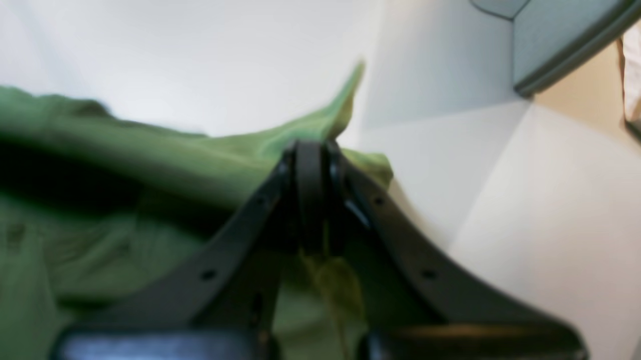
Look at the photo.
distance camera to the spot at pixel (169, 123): 225 mm.
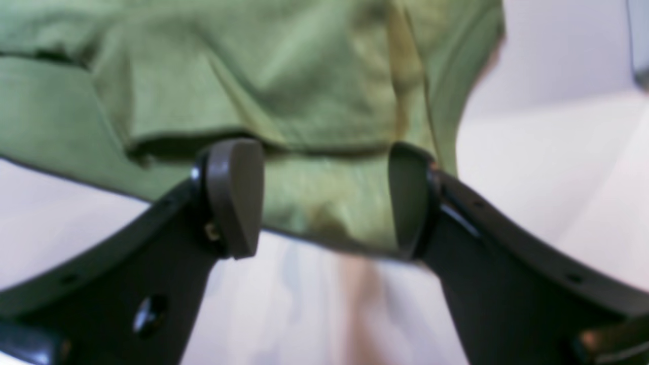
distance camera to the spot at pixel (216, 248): 90 mm.
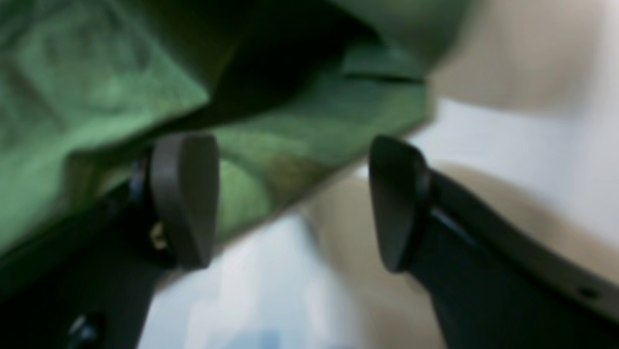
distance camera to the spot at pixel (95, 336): 62 mm.
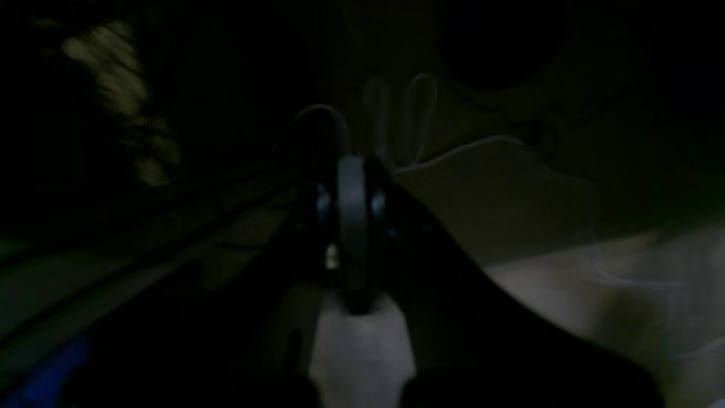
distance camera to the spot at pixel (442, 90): 391 mm.
